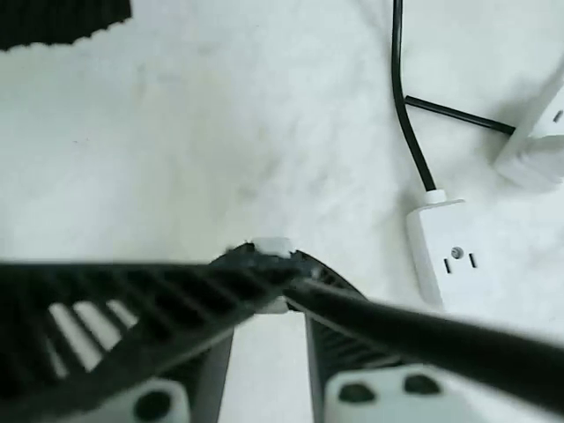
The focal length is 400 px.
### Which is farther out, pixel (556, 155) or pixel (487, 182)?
Pixel (487, 182)

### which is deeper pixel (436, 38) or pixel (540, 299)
Pixel (436, 38)

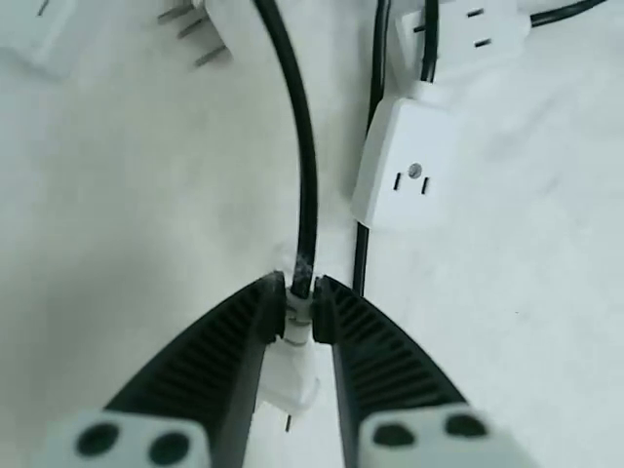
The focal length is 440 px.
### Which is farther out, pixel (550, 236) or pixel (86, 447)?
Pixel (550, 236)

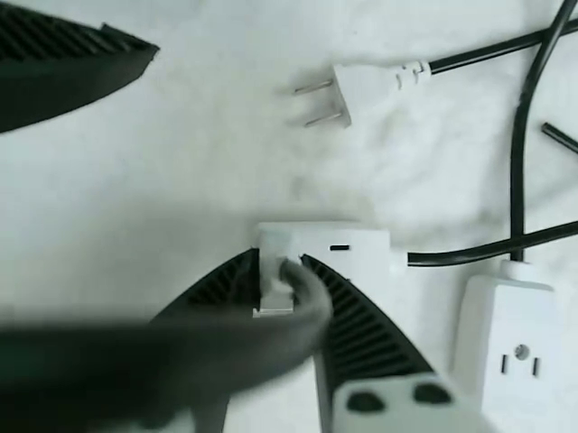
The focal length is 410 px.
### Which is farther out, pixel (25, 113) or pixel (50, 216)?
Pixel (50, 216)

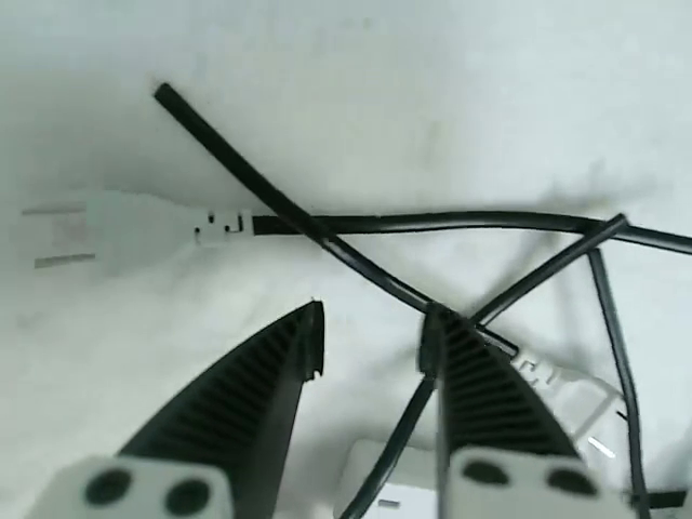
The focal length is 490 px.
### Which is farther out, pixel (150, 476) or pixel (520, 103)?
Pixel (520, 103)

